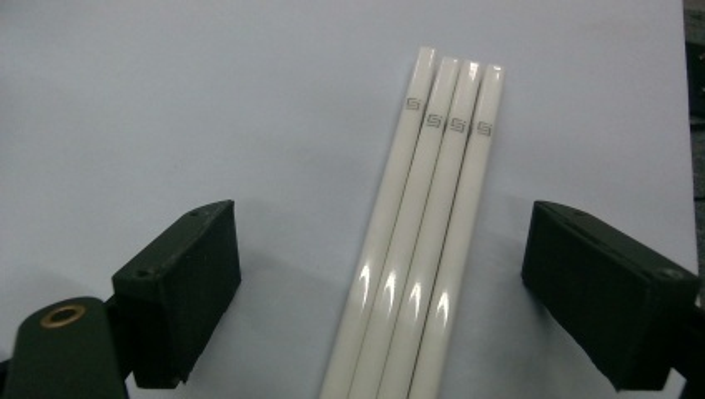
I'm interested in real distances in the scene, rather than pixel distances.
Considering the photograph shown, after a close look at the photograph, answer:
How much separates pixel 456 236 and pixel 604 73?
0.097 meters

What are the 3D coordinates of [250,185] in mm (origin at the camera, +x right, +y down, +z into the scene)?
(-32, -4, 116)

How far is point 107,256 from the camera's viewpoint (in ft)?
0.344

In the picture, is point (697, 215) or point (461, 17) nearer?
point (697, 215)

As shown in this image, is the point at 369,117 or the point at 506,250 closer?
the point at 506,250

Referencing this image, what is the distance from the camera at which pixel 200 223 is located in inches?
2.94

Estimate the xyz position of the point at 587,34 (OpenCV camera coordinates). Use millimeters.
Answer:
(97, -68, 148)

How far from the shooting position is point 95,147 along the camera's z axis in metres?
0.123

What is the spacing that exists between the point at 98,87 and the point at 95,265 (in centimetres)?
7.2

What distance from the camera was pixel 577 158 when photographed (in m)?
0.121

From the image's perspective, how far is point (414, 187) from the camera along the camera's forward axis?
0.357 ft

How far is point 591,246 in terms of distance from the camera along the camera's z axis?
0.223 feet

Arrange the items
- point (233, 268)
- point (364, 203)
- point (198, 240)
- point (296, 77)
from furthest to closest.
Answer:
point (296, 77) → point (364, 203) → point (233, 268) → point (198, 240)

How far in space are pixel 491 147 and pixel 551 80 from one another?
4.2cm

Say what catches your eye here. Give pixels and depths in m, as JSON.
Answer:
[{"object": "pale blue mat", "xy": [167, 107], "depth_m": 0.131}]

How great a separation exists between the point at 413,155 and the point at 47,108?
133 mm

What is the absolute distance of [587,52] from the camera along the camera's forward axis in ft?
0.470

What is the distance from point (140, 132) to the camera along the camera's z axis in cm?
12.6
